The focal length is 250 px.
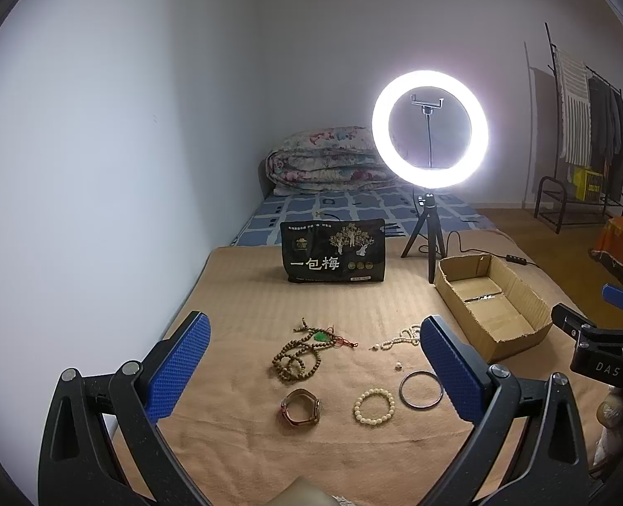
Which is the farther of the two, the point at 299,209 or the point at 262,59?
the point at 262,59

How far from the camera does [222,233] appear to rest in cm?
83.7

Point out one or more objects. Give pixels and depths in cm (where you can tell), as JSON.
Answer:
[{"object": "tan blanket", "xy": [237, 303], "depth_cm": 55.1}, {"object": "brown bead necklace", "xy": [297, 357]}, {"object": "lit ring light", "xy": [430, 129]}, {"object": "metal bangle", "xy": [420, 390]}, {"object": "watch", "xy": [300, 408], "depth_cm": 32.5}, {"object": "black snack bag", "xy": [333, 251], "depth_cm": 57.4}]

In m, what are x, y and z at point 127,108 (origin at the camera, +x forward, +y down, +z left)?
(0.348, -0.285, 0.372)

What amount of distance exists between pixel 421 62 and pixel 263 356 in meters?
1.909

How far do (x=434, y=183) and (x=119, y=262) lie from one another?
0.662m

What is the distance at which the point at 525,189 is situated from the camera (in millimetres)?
1639

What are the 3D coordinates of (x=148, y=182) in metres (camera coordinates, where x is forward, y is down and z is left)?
(0.455, -0.150, 0.354)

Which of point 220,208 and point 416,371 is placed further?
point 220,208

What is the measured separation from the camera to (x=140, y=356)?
0.394 meters

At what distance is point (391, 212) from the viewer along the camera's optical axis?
3.277 feet

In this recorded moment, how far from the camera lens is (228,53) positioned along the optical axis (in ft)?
2.523

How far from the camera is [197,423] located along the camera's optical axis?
11.63 inches

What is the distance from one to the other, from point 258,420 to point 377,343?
0.786 feet

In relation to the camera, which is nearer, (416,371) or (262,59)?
(416,371)

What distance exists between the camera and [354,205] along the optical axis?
1087 millimetres

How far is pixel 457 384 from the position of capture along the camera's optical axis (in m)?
0.072

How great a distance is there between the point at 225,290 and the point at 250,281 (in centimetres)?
6.9
